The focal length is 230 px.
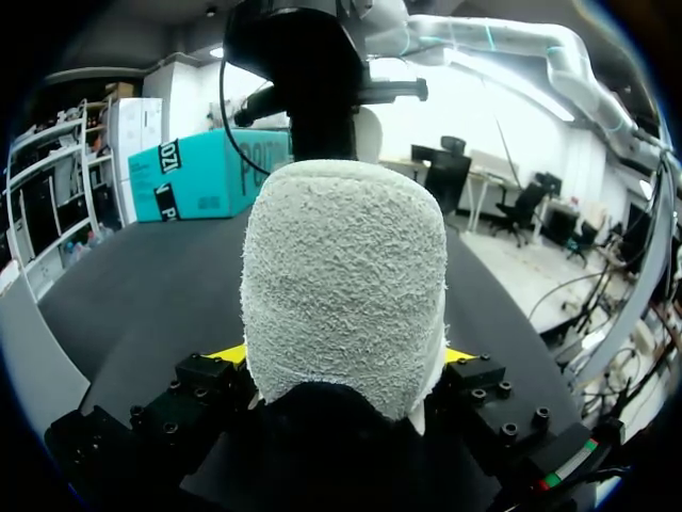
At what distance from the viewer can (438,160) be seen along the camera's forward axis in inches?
74.10

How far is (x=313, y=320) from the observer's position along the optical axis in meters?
0.060

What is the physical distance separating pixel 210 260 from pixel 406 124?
124.15 inches

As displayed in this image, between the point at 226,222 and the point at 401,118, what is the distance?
3040 millimetres

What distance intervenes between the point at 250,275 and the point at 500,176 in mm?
3830

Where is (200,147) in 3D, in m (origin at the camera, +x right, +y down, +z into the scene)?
(-0.237, -0.192, 0.285)

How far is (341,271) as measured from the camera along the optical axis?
2.31 inches

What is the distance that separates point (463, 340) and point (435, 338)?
10.8cm

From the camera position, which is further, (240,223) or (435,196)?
(435,196)

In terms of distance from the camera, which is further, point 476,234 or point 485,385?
point 476,234

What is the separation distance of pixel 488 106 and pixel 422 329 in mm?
3975

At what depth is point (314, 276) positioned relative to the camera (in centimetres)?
5.9

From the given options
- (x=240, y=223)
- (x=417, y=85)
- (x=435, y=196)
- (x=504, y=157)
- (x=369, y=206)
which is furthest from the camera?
(x=504, y=157)

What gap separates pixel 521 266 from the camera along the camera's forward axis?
1913mm

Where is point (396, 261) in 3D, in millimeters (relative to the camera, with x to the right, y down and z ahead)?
(14, 0, 59)

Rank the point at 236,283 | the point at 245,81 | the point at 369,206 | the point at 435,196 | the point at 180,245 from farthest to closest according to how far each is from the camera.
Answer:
the point at 245,81 → the point at 435,196 → the point at 180,245 → the point at 236,283 → the point at 369,206

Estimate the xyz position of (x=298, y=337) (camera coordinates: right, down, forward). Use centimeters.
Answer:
(-1.3, 2.1, 6.1)

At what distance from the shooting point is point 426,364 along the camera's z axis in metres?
0.064

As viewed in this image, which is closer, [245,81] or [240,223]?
[240,223]

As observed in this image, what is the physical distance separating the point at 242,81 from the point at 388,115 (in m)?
2.236

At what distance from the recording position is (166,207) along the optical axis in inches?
13.21

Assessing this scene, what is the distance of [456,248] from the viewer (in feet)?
0.986

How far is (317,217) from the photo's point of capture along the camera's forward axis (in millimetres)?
58
